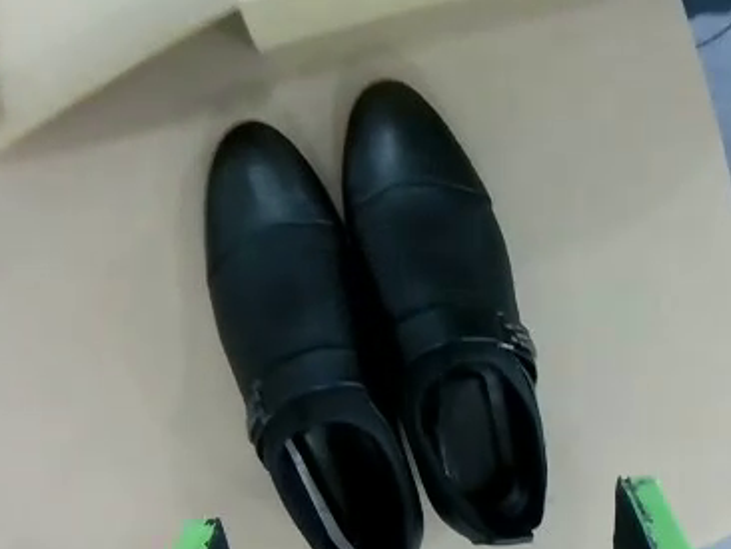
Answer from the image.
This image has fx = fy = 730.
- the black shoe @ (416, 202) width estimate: 6 cm
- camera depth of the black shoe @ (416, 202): 38 cm
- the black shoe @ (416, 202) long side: 26 cm
